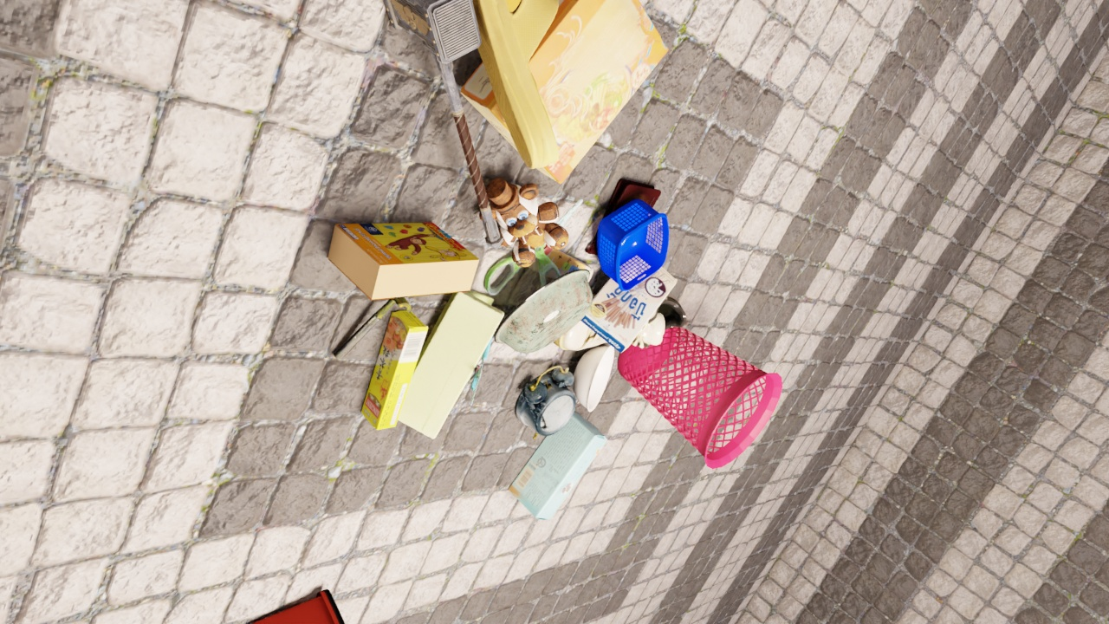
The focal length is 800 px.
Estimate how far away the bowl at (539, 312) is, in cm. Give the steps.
Edges: (506, 345), (591, 274)
Physical size across the view ≈ 14.9 cm
Apparent size = √((591 − 506)² + (345 − 274)²) = 111 px
Distance = focal length × physical size / apparent size = 800 × 14.9 / 111 = 107.4 cm
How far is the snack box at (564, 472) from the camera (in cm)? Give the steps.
Edges: (589, 422), (526, 508)
Physical size across the view ≈ 17.8 cm
Apparent size = √((589 − 526)² + (508 − 422)²) = 107 px
Distance = focal length × physical size / apparent size = 800 × 17.8 / 107 = 133.1 cm
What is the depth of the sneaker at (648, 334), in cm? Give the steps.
Edges: (558, 347), (685, 311)
Physical size across the view ≈ 20.0 cm
Apparent size = √((685 − 558)² + (347 − 311)²) = 132 px
Distance = focal length × physical size / apparent size = 800 × 20.0 / 132 = 121.2 cm
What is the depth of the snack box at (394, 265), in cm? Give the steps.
Edges: (330, 260), (477, 258)
Physical size across the view ≈ 15.7 cm
Apparent size = √((477 − 330)² + (260 − 258)²) = 147 px
Distance = focal length × physical size / apparent size = 800 × 15.7 / 147 = 85.4 cm
